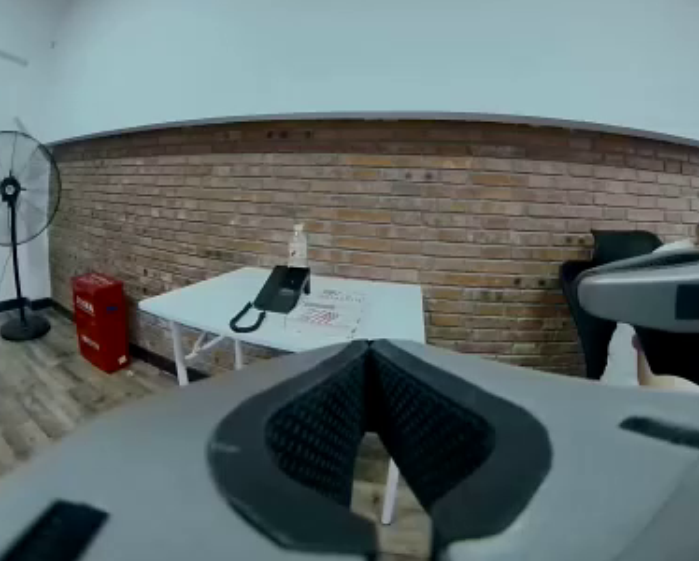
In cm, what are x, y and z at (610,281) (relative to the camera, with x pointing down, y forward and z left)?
(1.0, 13.3, -15.2)

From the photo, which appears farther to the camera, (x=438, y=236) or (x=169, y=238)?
(x=169, y=238)

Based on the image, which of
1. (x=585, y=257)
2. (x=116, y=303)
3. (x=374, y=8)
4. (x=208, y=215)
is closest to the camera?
(x=374, y=8)

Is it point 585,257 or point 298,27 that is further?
point 585,257

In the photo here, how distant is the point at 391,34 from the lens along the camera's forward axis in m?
0.81

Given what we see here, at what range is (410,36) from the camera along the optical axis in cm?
79.9

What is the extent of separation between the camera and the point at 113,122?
1.23m

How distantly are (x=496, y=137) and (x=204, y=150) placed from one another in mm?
1398

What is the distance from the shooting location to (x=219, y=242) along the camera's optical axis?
1.35m

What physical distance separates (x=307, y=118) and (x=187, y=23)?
94.4 centimetres

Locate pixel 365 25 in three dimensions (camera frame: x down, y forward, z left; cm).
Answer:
(-99.4, 82.0, -5.5)

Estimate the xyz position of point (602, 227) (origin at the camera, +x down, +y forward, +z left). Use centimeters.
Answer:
(-16.1, 93.4, -106.5)

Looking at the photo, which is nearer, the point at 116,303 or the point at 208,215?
the point at 208,215

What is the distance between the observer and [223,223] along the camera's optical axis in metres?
1.32

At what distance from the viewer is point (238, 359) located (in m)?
1.34

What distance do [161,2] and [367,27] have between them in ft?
4.47

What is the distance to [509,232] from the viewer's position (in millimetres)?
1035

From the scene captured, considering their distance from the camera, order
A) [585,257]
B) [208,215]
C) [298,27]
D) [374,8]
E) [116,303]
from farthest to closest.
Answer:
1. [116,303]
2. [208,215]
3. [585,257]
4. [298,27]
5. [374,8]

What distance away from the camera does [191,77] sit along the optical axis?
1.04m

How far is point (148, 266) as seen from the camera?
1.52 metres

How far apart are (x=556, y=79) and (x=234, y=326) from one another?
4.423 ft

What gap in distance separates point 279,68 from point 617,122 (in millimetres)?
1404

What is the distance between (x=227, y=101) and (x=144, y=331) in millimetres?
1510
